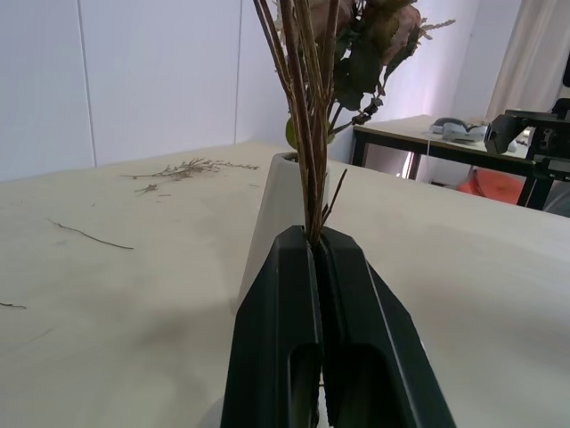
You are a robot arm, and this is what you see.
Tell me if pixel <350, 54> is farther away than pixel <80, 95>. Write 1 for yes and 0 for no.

0

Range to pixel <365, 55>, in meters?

0.219 m

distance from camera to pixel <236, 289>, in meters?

0.327 m

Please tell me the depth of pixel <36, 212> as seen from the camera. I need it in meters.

0.433 m

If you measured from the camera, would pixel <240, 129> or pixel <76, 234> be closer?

pixel <76, 234>

